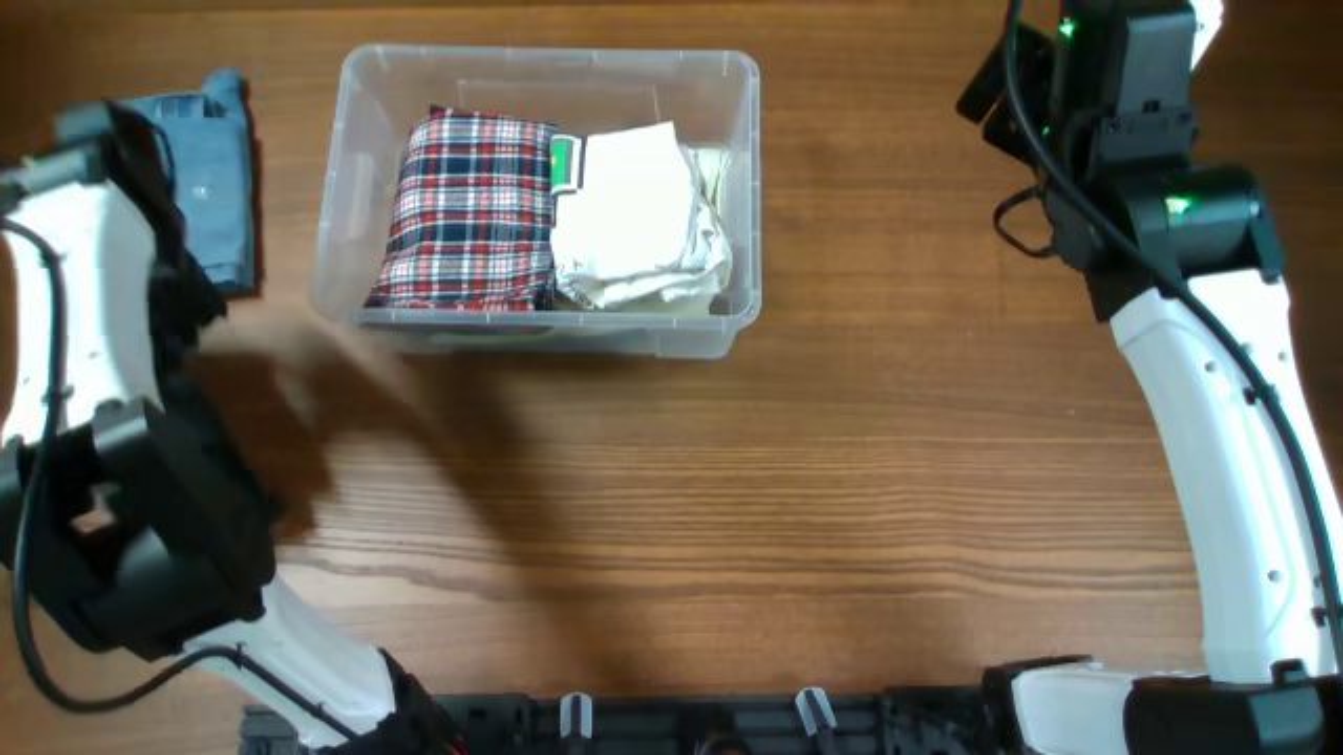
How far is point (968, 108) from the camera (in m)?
0.637
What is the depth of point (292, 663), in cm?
56.9
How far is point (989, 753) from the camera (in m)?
0.722
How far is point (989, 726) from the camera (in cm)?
69.9
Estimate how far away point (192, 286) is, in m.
0.738
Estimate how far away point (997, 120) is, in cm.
61.1
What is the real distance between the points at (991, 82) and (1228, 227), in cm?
22.0
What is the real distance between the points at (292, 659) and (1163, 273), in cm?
51.3
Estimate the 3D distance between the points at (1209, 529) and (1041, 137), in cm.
25.4
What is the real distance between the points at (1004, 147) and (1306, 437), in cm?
27.4
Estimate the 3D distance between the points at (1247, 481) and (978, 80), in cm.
32.0
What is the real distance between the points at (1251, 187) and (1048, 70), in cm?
17.6
